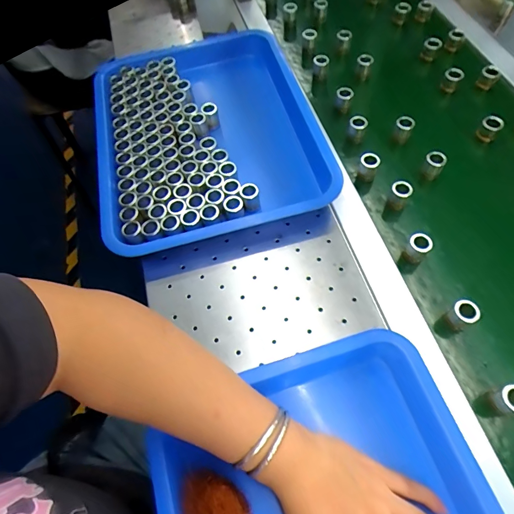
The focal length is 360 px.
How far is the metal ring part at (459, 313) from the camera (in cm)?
37.7
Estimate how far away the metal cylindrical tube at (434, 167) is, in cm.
46.9
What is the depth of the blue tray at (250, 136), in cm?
50.7
